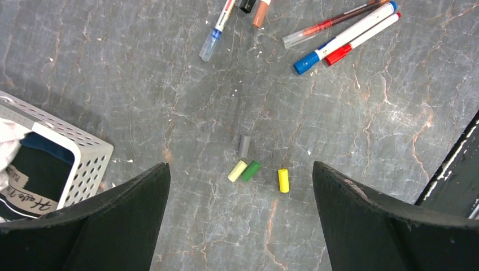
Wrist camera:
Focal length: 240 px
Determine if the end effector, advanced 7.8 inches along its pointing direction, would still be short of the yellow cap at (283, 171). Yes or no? No.
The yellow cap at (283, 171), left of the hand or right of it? Right.
